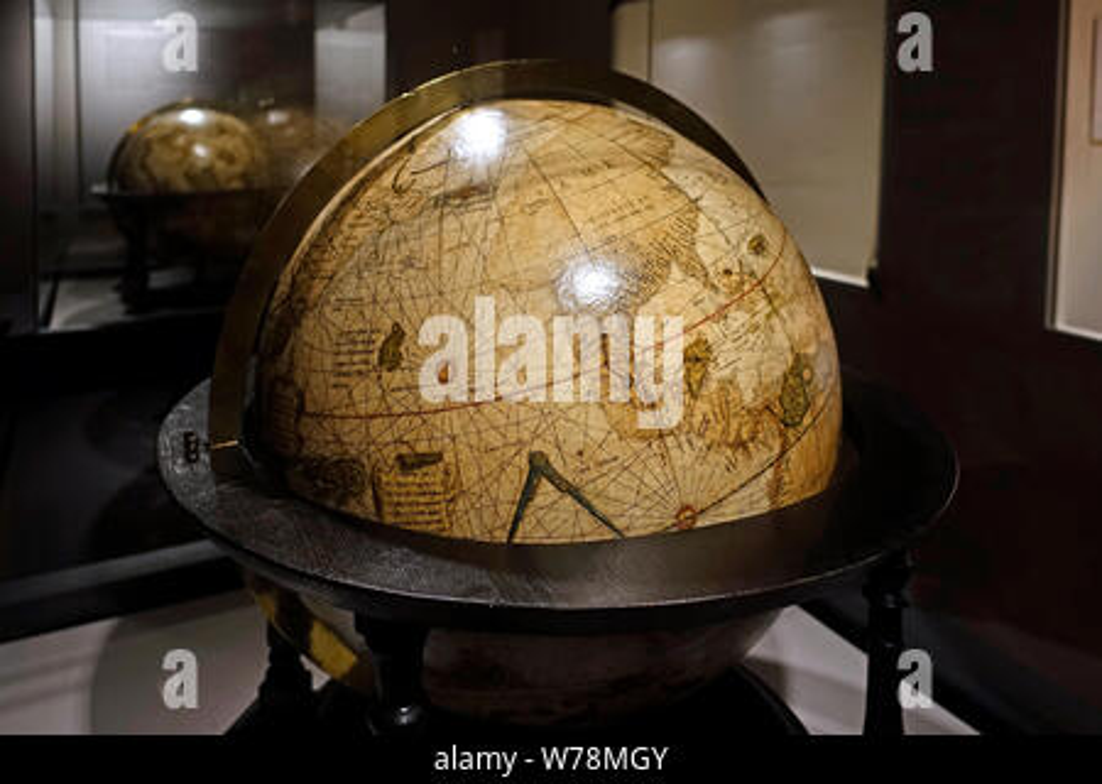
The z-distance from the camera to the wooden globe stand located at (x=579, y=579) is 929 mm.
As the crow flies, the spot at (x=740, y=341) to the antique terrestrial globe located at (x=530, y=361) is 148 mm.
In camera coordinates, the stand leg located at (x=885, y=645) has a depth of 1147 mm.
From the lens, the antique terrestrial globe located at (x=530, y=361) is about 968 mm away.
